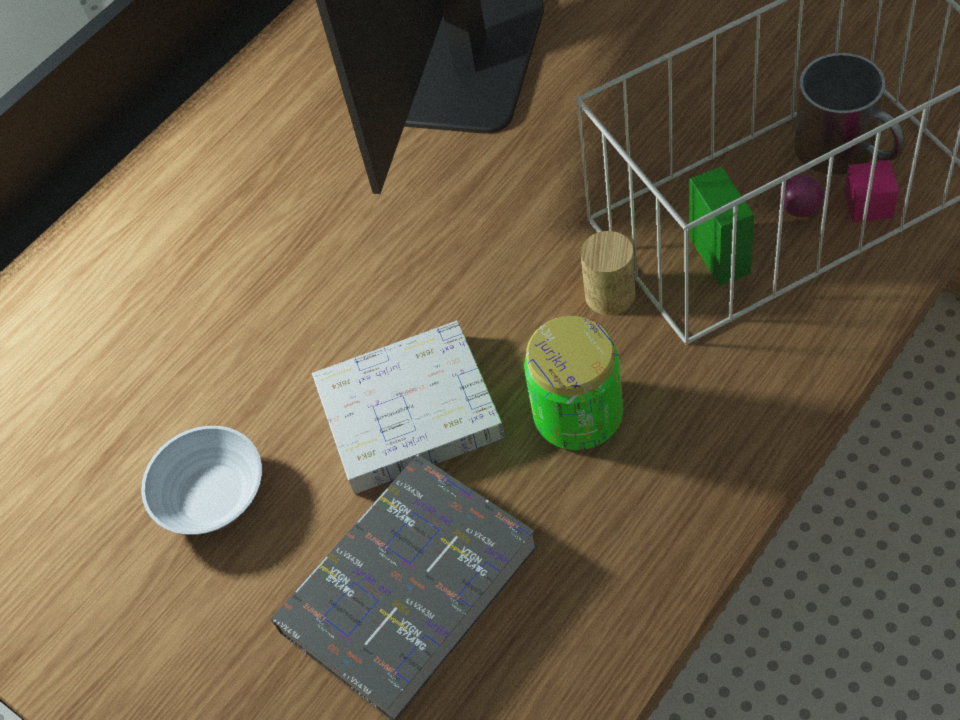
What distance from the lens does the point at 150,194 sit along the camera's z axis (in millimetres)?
1497

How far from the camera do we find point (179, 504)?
1266 millimetres

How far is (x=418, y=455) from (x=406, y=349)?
0.121m

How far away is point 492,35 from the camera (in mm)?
1553

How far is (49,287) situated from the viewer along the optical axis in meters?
1.441

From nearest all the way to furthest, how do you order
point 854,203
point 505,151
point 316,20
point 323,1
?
point 323,1 → point 854,203 → point 505,151 → point 316,20

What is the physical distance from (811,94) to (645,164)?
0.183 m

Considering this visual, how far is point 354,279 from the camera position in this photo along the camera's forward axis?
1394 mm

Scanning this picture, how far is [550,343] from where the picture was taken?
1188mm

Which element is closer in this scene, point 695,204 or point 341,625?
point 341,625

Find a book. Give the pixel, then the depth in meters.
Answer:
(405, 585), 1.161 meters

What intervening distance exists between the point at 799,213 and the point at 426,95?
44.0 centimetres

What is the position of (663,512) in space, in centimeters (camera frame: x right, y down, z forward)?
(16.3, 13.5, 120.2)

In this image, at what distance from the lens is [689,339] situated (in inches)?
50.94

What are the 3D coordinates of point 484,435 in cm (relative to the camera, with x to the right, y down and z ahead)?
(0.4, 7.0, 124.9)

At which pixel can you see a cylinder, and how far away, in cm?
(608,272), 127.1 cm

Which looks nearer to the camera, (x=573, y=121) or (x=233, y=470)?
(x=233, y=470)

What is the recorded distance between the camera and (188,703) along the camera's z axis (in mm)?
1160

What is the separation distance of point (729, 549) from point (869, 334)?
0.861 feet
